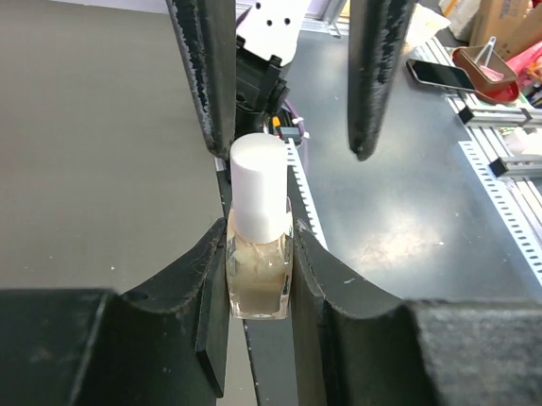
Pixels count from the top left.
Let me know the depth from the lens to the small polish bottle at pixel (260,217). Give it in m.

0.102 metres

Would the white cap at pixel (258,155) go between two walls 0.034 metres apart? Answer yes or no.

Yes

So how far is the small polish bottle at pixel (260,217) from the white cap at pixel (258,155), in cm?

1.9 centimetres

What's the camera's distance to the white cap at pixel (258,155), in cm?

9.2 centimetres

